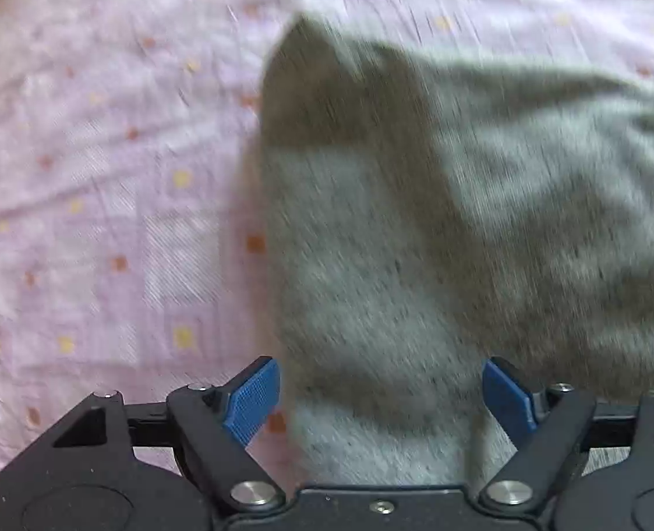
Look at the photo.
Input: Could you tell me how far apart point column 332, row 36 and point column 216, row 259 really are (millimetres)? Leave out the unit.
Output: 127
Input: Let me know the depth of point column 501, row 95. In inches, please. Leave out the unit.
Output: 7.4
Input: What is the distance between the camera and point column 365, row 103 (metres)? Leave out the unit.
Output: 0.199
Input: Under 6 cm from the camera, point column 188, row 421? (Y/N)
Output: N
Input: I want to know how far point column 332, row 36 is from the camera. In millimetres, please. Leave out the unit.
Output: 203
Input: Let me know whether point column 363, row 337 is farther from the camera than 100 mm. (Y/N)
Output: Y
